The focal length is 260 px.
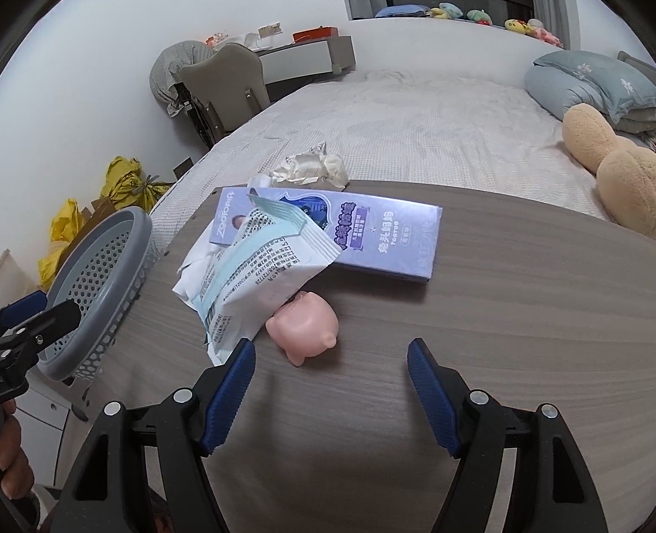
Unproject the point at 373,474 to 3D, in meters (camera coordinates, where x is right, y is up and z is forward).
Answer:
(0.022, -0.102, 0.098)

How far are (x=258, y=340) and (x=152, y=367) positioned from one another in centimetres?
9.8

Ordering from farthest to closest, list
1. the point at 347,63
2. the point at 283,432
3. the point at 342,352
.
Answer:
the point at 347,63
the point at 342,352
the point at 283,432

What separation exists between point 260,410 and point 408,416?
0.08 metres

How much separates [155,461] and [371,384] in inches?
6.21

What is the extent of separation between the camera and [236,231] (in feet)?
0.56

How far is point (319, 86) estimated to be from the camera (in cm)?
109.9

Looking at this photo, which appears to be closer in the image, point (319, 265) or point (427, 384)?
point (427, 384)

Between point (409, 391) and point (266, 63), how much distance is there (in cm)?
156.2

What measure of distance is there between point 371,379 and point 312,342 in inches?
1.67

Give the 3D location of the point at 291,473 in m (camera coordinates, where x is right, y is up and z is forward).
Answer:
(-0.019, -0.107, 0.104)

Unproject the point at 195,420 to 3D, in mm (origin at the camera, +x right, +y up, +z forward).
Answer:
(-41, -47, 63)

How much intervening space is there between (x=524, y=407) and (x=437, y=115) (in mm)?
764

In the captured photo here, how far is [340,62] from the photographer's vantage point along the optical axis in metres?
1.09

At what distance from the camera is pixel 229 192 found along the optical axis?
0.18 meters

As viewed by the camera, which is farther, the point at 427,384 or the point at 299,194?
the point at 299,194

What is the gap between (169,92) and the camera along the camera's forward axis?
1.03m

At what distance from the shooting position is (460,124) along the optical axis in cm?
56.4

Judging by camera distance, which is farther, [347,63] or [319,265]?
[347,63]

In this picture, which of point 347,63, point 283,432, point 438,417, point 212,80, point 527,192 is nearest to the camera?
point 438,417

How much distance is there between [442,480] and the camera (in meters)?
0.09

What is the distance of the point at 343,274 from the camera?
183mm

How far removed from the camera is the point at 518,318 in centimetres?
13.3
